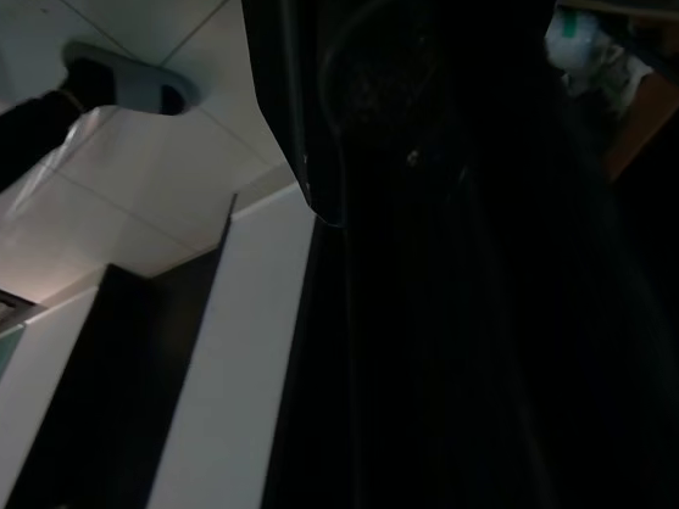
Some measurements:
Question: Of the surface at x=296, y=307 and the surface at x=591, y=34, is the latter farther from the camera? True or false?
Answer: false

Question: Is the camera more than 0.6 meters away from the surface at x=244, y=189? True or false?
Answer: true

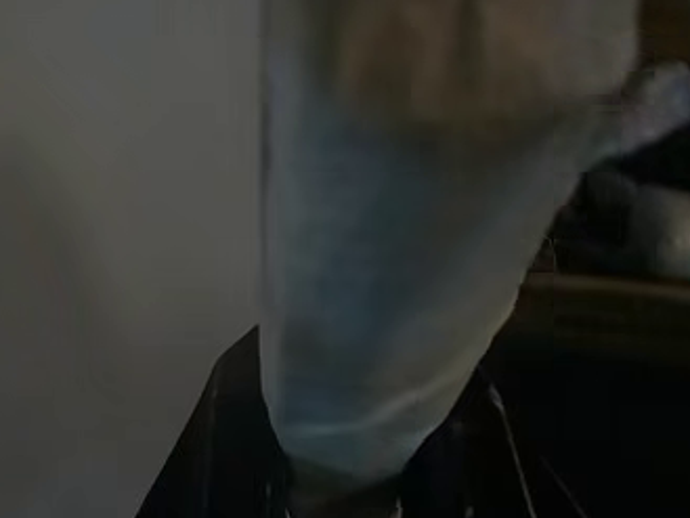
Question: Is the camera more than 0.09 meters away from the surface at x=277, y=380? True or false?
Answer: false

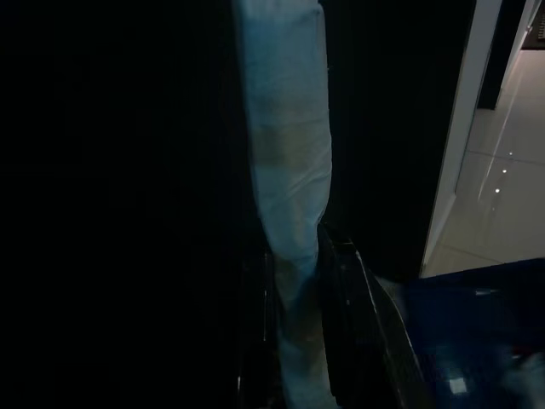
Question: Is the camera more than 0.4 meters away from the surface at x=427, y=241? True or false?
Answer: true

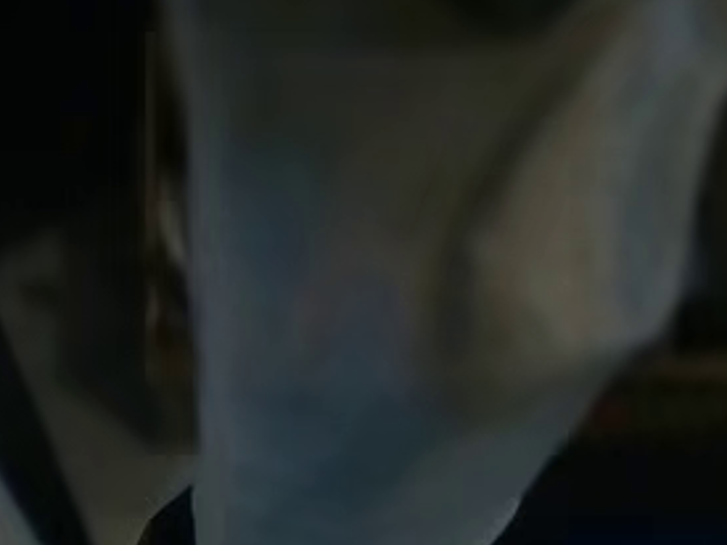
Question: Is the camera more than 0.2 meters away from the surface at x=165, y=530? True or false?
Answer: false

